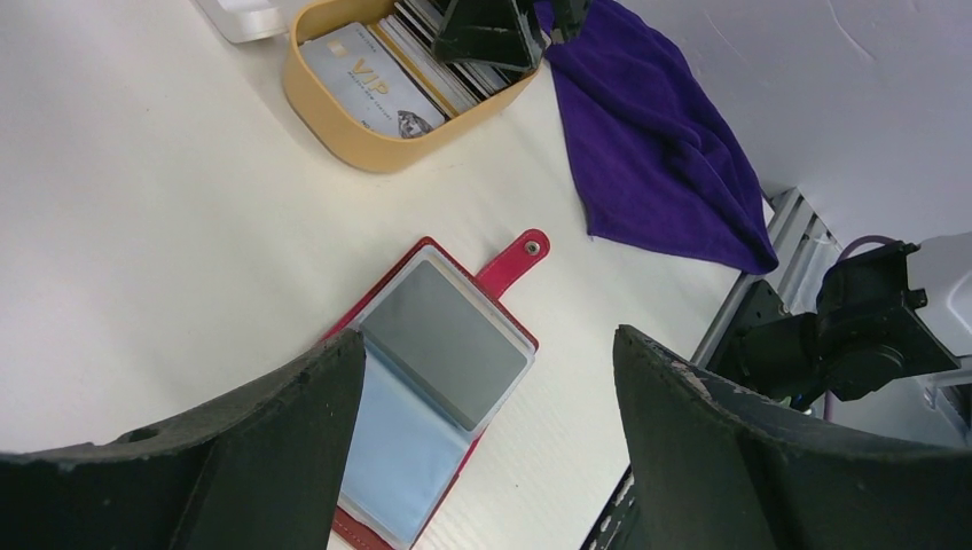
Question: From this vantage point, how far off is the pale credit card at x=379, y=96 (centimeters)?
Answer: Close to 30.0 centimeters.

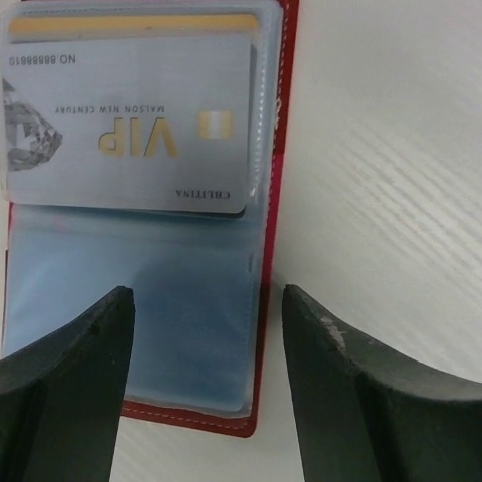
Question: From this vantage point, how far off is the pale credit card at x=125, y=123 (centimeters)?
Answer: Close to 14.1 centimeters.

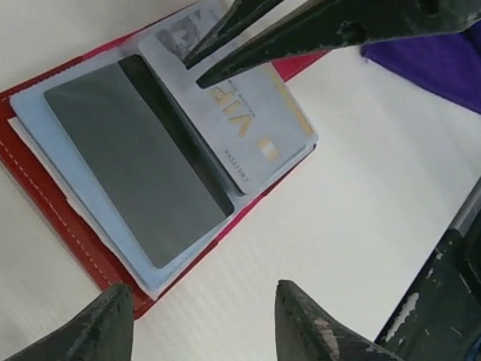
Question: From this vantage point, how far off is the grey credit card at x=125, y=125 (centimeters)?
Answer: Close to 22.2 centimeters.

